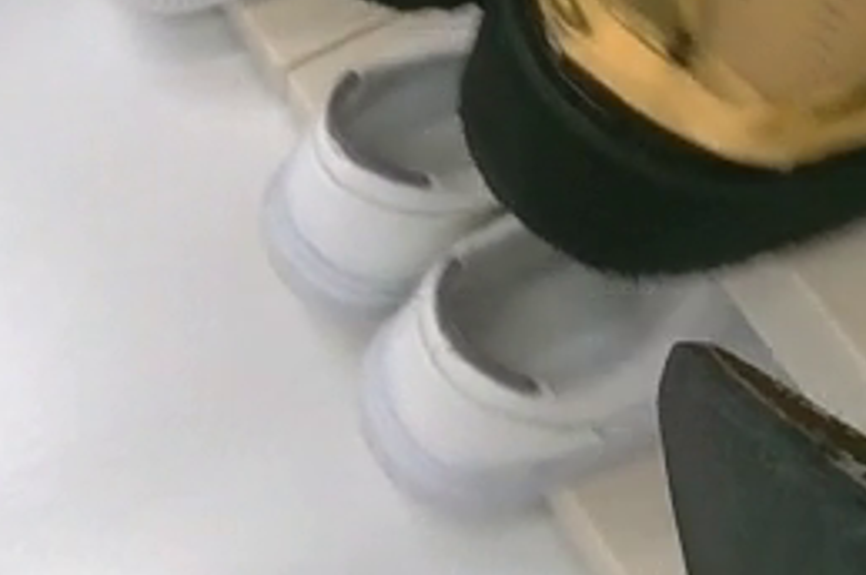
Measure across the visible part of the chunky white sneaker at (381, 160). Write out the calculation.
True span ≈ 5.5 cm
Edge pixels: (328, 105), (456, 238)
Span in pixels = sqrt((456 - 328)^2 + (238 - 105)^2) = 185 px
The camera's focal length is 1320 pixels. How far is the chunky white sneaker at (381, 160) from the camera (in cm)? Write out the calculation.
Distance = focal length * true span / span in pixels = 1320 * 5.5 / 185 = 39.2 cm
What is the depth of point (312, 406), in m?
0.46
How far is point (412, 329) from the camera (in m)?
0.38
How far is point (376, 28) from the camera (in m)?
0.50
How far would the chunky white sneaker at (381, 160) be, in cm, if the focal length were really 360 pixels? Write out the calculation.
Distance = focal length * true span / span in pixels = 360 * 5.5 / 185 = 10.7 cm
